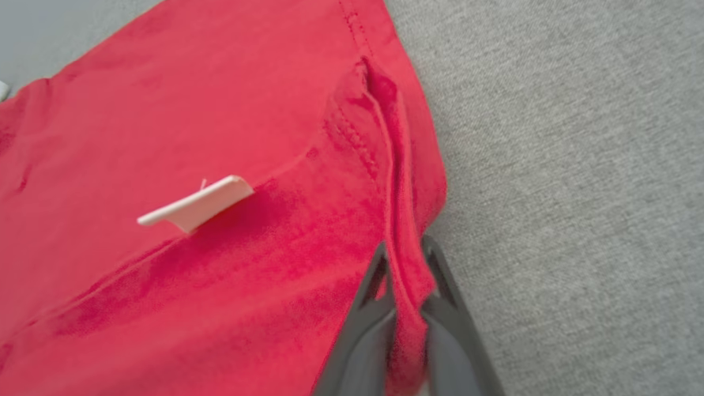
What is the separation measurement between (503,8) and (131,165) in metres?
0.174

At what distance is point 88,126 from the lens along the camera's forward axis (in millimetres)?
219

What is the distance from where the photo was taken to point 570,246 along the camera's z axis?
0.104 metres

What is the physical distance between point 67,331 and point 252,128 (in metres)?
0.114

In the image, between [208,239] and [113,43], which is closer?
[208,239]

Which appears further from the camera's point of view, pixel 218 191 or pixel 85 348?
pixel 85 348

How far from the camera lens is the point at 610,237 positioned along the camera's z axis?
101mm

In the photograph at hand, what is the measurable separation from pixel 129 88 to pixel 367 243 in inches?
6.61

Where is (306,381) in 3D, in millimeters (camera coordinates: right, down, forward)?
(-14, 57, 120)

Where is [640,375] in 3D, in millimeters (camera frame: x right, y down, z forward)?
(72, 45, 88)

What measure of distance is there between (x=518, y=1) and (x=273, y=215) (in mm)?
119

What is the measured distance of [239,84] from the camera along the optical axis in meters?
0.181

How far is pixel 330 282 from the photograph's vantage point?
12.5 centimetres

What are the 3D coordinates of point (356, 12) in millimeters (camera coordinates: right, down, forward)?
(2, -78, 168)

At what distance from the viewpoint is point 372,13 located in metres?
0.164

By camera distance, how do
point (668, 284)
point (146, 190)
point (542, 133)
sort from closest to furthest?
point (668, 284) < point (542, 133) < point (146, 190)

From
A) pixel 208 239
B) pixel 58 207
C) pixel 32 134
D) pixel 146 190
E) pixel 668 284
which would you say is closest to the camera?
pixel 668 284

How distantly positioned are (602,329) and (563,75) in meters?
0.080

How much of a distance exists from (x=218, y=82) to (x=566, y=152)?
0.496ft

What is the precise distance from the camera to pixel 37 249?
19.6 cm

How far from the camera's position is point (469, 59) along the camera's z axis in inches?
5.50

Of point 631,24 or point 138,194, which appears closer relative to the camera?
point 631,24

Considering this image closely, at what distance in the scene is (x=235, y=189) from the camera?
13.6cm
